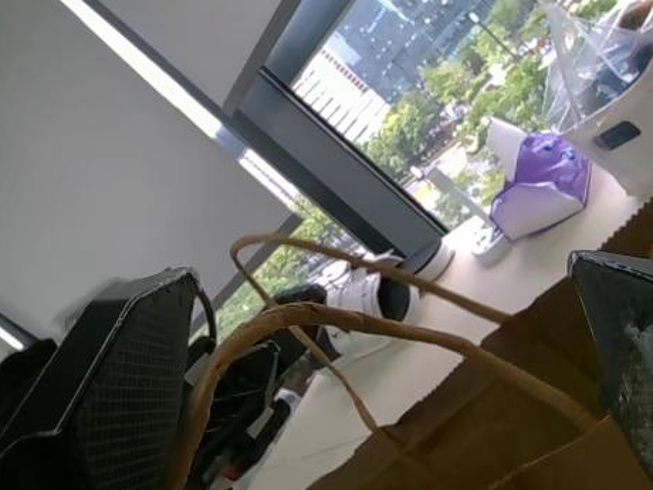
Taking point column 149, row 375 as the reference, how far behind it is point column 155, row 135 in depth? Point column 155, row 135 is 120.0 centimetres farther back.
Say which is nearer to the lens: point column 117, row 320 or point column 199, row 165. The closer one is point column 117, row 320.
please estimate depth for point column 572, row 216 I'd estimate 58.9 centimetres.
